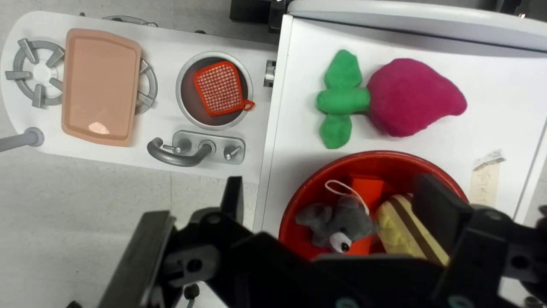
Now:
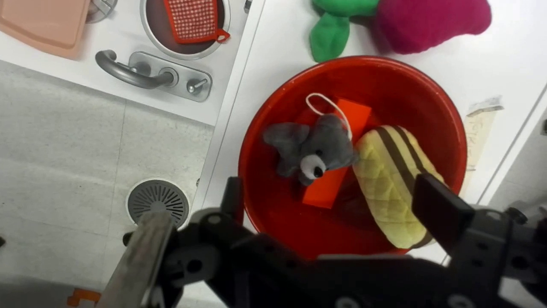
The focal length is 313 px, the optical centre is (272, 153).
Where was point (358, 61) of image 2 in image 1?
[361, 156]
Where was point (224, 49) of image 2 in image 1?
[252, 115]
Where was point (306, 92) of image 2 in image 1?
[324, 180]
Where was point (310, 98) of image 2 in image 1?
[328, 184]
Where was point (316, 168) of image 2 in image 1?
[342, 244]
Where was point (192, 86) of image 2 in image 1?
[229, 154]
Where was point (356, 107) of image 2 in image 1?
[369, 182]
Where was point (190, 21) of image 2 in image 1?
[219, 96]
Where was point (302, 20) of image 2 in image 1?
[311, 119]
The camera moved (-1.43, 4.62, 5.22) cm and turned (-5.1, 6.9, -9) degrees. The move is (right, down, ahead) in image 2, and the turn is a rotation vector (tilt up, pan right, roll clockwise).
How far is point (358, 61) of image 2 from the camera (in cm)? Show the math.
Same point in image 1: (361, 156)
Lens distortion: small
Corrected for the turn = (361, 156) rotated by (5.1, -6.9, 9) degrees = (322, 139)
Shift in y = 139 − 61 = 78 px
Pixels from centre = 139 − 153 = -14 px
Depth = (focal length × move down − pixels from centre × move ahead) / shift = (313 × 4.62 − (-14) × 5.22) / 78 = (1446.06 − (-73.08)) / 78 = 1519.14 / 78 = 19.5 cm
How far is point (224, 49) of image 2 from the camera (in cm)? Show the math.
Same point in image 1: (252, 115)
Lens distortion: small
Corrected for the turn = (252, 115) rotated by (5.1, -6.9, 9) degrees = (222, 80)
Shift in y = 80 − 49 = 31 px
Pixels from centre = 80 − 153 = -73 px
Depth = (focal length × move down − pixels from centre × move ahead) / shift = (313 × 4.62 − (-73) × 5.22) / 31 = (1446.06 − (-381.06)) / 31 = 1827.12 / 31 = 58.9 cm
